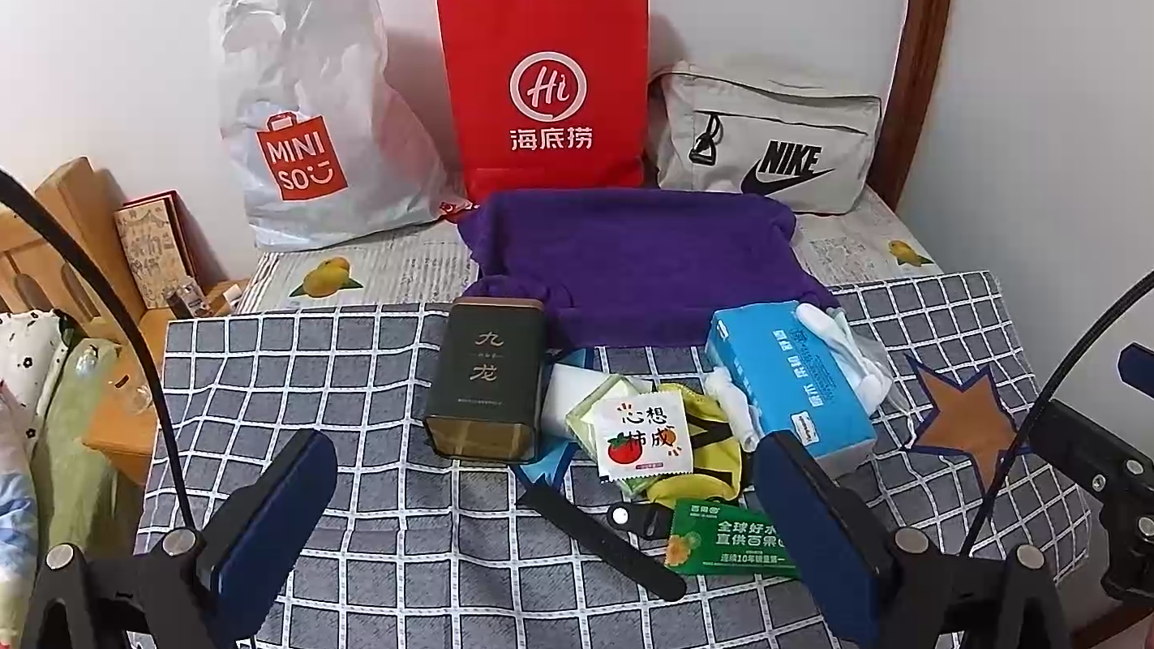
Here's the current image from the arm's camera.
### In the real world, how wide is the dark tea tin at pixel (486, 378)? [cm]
8.2 cm.

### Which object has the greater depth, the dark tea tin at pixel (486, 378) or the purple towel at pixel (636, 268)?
The purple towel.

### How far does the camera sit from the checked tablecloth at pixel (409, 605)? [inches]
10.9 in.

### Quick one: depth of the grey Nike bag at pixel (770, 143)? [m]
0.551 m.

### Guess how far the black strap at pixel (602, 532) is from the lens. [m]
0.318 m.

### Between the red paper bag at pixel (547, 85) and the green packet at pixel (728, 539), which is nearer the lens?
The green packet.

